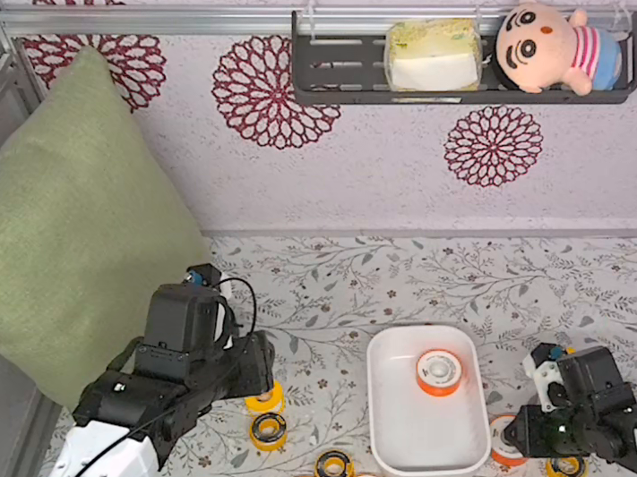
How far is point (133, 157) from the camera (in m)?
0.931
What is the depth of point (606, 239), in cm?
123.9
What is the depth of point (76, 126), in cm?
87.1
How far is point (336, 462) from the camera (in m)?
0.940
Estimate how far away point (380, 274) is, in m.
1.182
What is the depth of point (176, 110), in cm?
108.4
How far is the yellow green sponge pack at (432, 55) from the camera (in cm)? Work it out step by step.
True size ≈ 13.6 cm
Edges: (383, 55), (481, 55)
Apparent size = 481 - 383 = 98 px
Focal length ≈ 670 px
Depth = focal length * true size / apparent size = 670 * 13.6 / 98 = 93.0 cm
